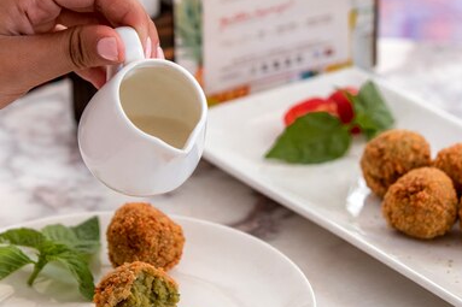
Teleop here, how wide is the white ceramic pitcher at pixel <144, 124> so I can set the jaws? roughly 58 millimetres
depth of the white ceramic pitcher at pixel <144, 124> roughly 844 millimetres
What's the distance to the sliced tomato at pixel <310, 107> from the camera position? roughly 1058 millimetres
